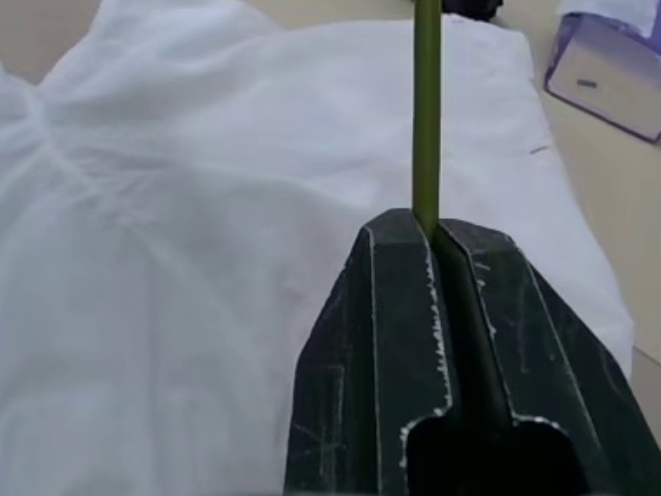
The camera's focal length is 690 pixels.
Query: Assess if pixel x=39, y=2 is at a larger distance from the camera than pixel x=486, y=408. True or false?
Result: True
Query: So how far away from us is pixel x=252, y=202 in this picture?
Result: About 0.301 m
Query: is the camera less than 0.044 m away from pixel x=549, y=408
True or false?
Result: False
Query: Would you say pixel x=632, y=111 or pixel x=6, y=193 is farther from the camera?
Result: Pixel x=632, y=111
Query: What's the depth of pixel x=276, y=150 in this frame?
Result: About 0.336 m
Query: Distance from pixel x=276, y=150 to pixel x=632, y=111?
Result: About 0.271 m
